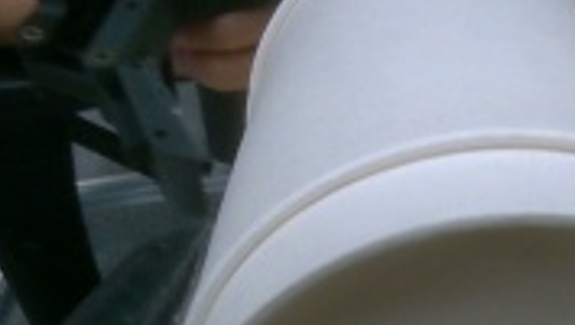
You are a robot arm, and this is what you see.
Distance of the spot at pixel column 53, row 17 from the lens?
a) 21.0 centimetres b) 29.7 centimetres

a)

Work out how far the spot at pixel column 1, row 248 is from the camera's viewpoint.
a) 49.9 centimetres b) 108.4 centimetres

a)

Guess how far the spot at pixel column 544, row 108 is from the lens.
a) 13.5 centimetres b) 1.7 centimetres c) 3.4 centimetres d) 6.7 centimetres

d)

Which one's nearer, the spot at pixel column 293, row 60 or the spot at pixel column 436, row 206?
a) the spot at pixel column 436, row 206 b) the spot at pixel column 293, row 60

a)

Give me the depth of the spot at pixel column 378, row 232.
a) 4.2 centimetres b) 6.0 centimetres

b)

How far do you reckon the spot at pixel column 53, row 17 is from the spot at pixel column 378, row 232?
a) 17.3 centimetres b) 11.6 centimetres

a)

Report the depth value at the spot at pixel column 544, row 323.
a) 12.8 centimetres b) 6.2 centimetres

b)

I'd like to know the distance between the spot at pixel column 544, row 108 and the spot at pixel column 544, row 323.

2.1 centimetres.

